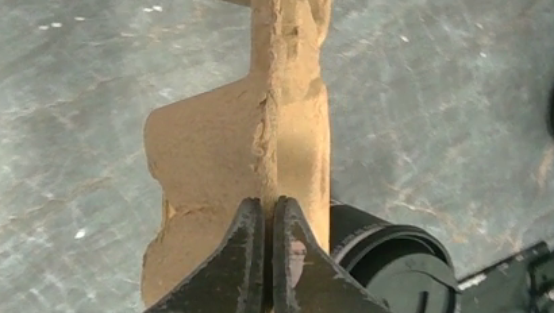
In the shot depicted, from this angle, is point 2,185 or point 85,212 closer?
point 2,185

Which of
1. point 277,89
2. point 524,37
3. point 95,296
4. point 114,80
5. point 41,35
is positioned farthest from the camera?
point 524,37

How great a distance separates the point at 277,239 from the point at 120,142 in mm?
278

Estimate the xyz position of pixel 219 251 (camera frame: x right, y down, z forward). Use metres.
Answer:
(-0.010, 0.017, 0.107)

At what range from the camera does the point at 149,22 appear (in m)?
0.361

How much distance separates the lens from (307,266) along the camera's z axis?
0.098 meters

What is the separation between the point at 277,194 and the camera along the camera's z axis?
0.146 m

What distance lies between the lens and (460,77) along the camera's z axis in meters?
0.468

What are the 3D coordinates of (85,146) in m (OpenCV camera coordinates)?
(-0.119, -0.007, 0.364)

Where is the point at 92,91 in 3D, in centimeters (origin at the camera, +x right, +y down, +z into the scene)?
(-11.3, -4.0, 35.7)

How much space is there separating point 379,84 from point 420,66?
0.040 meters

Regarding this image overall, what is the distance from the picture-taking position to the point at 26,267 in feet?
1.206

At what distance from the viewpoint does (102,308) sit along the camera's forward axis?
39.4 cm

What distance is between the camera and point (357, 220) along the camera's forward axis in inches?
14.37

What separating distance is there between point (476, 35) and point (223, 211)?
0.367 metres

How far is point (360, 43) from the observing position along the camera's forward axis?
1.390 feet

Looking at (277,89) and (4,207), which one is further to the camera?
(4,207)

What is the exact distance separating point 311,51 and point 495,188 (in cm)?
39.6

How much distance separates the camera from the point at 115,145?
1.218 ft

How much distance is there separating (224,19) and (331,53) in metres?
0.084

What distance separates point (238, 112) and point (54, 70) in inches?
9.08

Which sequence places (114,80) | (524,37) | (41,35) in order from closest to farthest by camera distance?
(41,35) → (114,80) → (524,37)

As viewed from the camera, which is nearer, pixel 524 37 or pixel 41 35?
pixel 41 35
